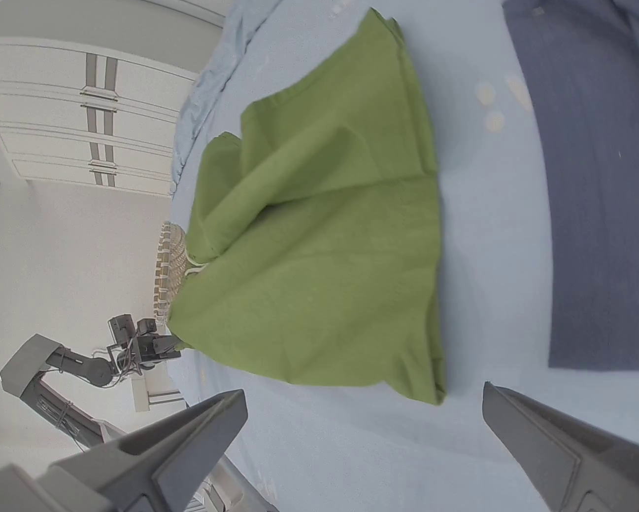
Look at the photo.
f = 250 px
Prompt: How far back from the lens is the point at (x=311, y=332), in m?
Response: About 0.178 metres.

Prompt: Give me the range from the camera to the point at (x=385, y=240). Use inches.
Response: It's about 5.4 inches away.

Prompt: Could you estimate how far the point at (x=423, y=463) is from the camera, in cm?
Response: I'd estimate 10.6 centimetres.

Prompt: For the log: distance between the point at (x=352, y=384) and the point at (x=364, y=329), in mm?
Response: About 38 millimetres apart.

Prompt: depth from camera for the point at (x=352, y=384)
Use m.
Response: Estimated at 0.147 metres.

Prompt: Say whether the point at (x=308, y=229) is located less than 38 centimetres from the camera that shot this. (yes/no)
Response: Yes

